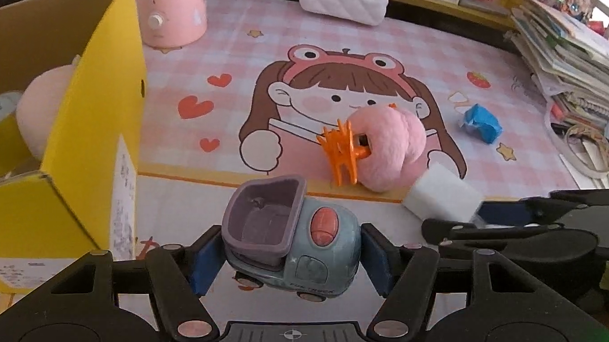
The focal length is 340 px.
Quick one: the small grey-blue toy truck narrower than 0.02 metres?
A. Yes B. No
B
I need the small grey-blue toy truck at the yellow cardboard box at (69, 128). Do I move it left or right in the picture?
A. right B. left
B
is the pale plush left or right of the small grey-blue toy truck in this picture?
A. right B. left
B
The small grey-blue toy truck is fixed. To meet it, should the pale plush go farther from the camera or closer to the camera? Pick one of those two.
A. farther B. closer
B
Relative to the yellow cardboard box at (69, 128), is the pale plush farther from or closer to the camera?
A. closer B. farther
B
